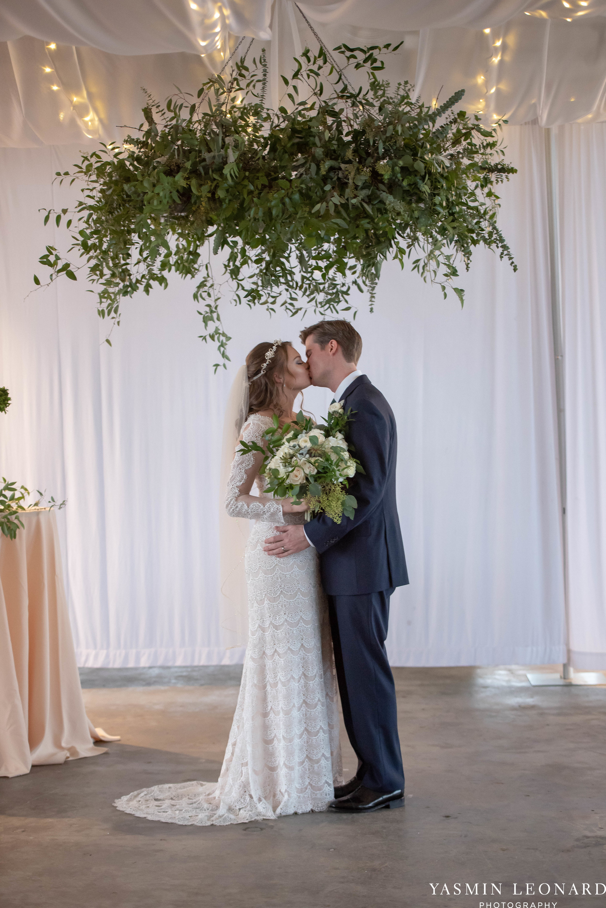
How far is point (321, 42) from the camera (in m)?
3.338
